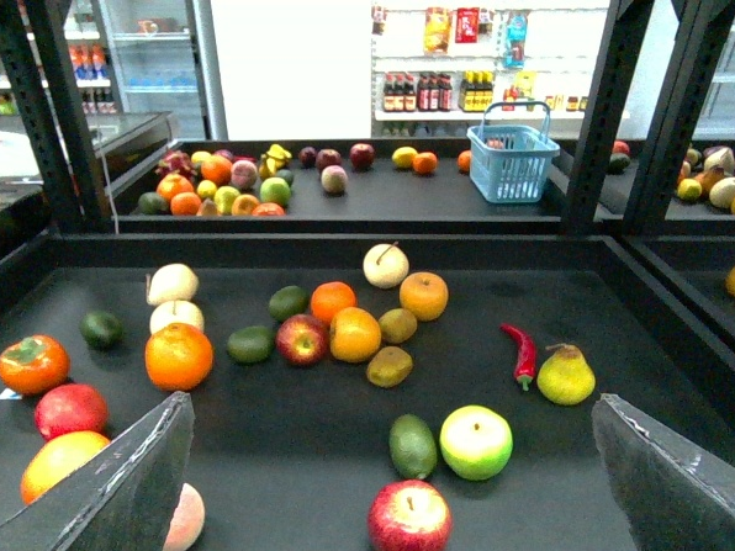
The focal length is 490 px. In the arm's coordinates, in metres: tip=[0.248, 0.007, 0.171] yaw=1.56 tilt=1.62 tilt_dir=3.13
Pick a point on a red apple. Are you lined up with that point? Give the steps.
Red apple: at (411, 522)
Going straight down, the gripper lands: below the picture
Gap right in the picture ≈ 0.041 m
Gap up in the picture ≈ 0.245 m
Picture right, in the arm's axes = (cos(yaw), sin(yaw)) = (cos(1.56), sin(1.56)) = (0.011, 1.000)
Picture up, in the arm's axes = (-sin(yaw), cos(yaw)) = (-1.000, 0.011)
Move = gap right * picture right + gap up * picture up = 0.041 * (0.011, 1.000) + 0.245 * (-1.000, 0.011) = (-0.245, 0.044) m
Target = tip + move = (0.248, 0.007) + (-0.245, 0.044) = (0.003, 0.051) m
Length of the move = sqrt((-0.245)^2 + 0.044^2) = 0.249 m
Lined up (within 0.02 m)? 0.249 >= 0.02, so no
